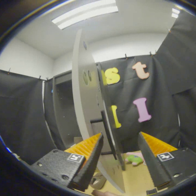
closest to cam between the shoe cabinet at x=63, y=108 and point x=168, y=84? the shoe cabinet at x=63, y=108
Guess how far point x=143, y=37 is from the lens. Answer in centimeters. 124.4 cm
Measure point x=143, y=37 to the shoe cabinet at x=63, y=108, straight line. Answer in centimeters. 205.2 cm
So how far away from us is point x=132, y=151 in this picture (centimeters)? 84.6 cm
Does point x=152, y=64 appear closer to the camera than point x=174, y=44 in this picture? no
